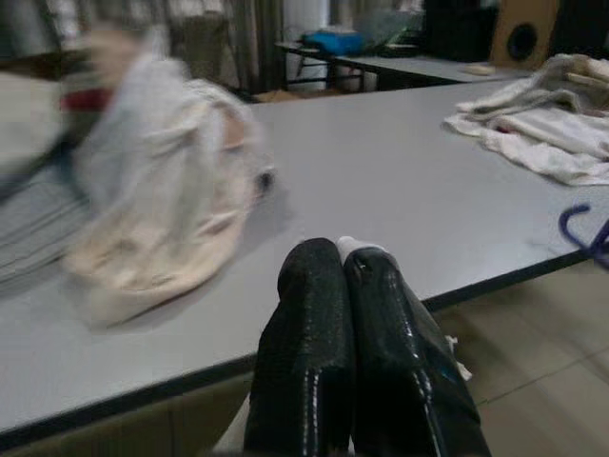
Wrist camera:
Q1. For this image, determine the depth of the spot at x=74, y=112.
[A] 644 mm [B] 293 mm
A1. B

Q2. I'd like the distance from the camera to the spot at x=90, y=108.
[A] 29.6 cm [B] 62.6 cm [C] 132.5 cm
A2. A

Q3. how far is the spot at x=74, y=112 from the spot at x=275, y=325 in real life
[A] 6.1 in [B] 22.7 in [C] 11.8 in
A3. C

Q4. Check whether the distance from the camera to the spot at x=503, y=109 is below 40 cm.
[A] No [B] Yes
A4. A

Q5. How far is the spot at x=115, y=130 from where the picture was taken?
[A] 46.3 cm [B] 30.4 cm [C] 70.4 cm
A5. B

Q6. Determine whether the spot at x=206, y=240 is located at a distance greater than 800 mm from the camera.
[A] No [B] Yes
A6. A

